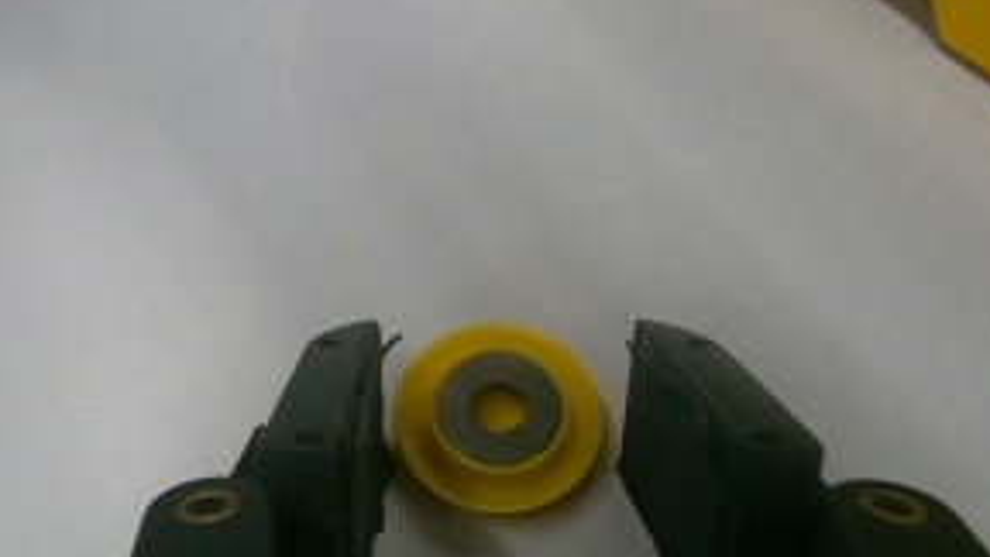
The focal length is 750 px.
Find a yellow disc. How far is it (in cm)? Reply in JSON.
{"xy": [500, 410], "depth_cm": 10.3}
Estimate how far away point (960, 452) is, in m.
0.109
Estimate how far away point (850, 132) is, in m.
0.139
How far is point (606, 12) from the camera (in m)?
0.155
